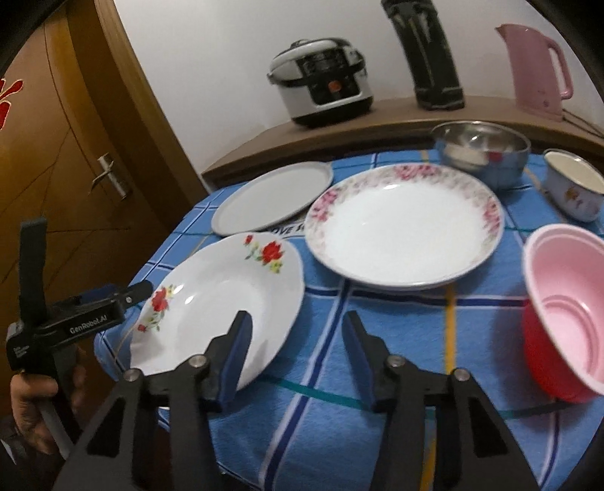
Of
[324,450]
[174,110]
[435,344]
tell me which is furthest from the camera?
[174,110]

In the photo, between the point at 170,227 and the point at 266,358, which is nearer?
the point at 266,358

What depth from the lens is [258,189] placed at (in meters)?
0.399

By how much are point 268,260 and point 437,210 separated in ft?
0.548

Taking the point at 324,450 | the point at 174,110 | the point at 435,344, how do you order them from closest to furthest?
1. the point at 324,450
2. the point at 435,344
3. the point at 174,110

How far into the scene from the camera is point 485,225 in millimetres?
139

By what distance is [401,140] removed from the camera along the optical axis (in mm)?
333

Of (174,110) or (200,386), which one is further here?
(174,110)

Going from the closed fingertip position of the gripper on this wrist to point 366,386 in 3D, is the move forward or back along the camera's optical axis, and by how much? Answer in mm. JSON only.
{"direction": "back", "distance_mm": 57}

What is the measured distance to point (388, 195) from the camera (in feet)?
0.756

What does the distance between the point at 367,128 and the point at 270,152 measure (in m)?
0.208

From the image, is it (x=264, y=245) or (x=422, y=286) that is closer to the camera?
(x=422, y=286)

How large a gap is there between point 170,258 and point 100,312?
0.217 metres

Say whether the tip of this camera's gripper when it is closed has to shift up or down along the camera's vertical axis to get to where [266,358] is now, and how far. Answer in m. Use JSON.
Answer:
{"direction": "down", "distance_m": 0.021}

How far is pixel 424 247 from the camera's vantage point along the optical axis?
16.4cm

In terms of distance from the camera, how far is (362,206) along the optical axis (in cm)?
23.3

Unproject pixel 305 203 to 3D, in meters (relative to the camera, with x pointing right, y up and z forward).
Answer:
(0.013, 0.065, 0.271)

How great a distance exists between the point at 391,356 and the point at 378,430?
52 millimetres

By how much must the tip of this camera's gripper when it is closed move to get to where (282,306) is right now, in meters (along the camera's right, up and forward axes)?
(-0.010, 0.004, 0.025)

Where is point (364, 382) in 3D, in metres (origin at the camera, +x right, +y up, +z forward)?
(0.026, -0.046, 0.075)

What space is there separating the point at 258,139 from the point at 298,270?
0.628 metres

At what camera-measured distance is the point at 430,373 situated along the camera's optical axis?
69 millimetres

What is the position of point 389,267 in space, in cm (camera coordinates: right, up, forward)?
(7.1, -0.7, 16.5)

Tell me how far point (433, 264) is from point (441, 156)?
14.2cm

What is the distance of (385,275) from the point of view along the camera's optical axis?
0.160 m

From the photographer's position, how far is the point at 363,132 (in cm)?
34.9

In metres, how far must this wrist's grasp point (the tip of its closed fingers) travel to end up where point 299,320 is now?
0.037
